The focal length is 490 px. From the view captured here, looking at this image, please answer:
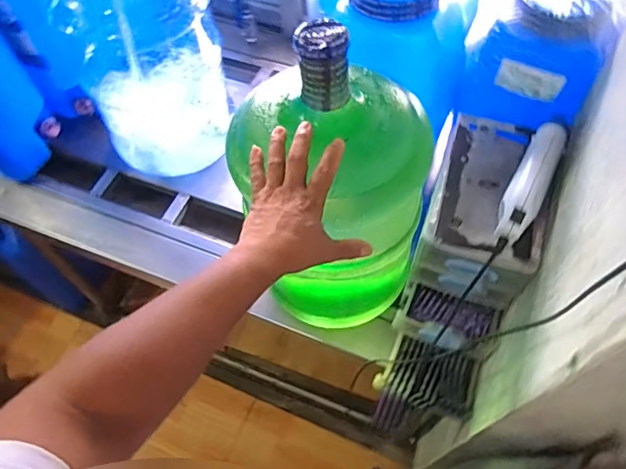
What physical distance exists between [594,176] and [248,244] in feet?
1.23

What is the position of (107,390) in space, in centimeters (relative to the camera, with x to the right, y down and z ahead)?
(-14.7, 11.1, 35.0)

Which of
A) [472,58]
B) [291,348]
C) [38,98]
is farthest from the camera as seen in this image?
[291,348]

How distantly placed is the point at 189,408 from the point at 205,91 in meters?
0.92

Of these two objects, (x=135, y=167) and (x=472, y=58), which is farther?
(x=135, y=167)

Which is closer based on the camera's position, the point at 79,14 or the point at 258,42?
the point at 79,14

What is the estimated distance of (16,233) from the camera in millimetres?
1269

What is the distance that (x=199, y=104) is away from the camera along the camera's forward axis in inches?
37.85

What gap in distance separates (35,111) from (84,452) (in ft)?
2.95

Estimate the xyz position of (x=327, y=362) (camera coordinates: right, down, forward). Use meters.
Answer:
(0.046, 0.392, 1.503)

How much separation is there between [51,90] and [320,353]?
3.289ft

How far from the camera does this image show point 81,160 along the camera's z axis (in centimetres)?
113.0

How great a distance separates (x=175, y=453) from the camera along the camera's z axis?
1360 millimetres

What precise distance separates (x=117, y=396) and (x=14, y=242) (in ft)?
3.77

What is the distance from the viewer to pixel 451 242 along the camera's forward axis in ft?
2.09

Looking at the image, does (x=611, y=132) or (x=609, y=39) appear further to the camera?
(x=609, y=39)

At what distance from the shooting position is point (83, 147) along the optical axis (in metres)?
1.12

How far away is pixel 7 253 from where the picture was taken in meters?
1.32

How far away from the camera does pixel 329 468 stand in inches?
53.92

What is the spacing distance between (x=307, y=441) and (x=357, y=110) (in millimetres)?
1118

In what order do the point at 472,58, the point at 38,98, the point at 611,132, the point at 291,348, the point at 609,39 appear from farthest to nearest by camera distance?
the point at 291,348
the point at 38,98
the point at 472,58
the point at 609,39
the point at 611,132

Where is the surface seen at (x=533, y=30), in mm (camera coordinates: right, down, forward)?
(286, -265, 637)

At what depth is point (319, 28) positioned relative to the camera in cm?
49.0
